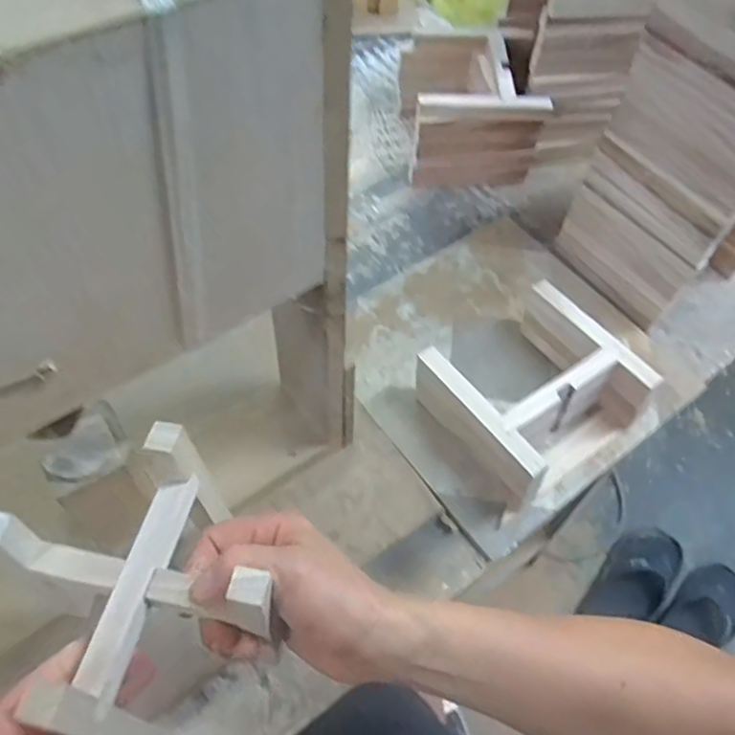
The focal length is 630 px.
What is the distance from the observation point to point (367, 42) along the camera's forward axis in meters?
0.964

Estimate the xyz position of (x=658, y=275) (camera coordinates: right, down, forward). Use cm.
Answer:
(30.2, -9.6, 65.7)

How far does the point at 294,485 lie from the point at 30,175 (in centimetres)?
39.1

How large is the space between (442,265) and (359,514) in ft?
1.044

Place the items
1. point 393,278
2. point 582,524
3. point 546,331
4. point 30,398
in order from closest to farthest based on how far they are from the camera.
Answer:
1. point 30,398
2. point 546,331
3. point 393,278
4. point 582,524

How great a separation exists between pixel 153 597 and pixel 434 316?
0.429 m

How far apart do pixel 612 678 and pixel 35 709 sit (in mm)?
298

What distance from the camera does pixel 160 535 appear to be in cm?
38.1

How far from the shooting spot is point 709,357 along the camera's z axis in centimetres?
68.7

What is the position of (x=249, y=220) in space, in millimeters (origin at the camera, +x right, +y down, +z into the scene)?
(-58, -72, 311)

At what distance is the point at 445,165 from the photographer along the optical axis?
30.85 inches

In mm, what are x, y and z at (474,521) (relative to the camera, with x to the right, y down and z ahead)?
(97, 139, 575)

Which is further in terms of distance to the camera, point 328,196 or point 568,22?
point 568,22

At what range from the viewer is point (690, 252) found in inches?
24.29

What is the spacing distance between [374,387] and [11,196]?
447mm

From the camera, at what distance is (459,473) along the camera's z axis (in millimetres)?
599

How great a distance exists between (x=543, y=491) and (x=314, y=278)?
33.3 centimetres

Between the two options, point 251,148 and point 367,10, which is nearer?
point 251,148

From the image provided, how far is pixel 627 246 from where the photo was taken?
672 millimetres

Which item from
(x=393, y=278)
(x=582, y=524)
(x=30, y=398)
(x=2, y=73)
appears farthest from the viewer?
(x=582, y=524)

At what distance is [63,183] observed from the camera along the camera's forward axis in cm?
23.6

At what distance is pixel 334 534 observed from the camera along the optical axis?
551 mm

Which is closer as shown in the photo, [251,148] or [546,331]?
[251,148]
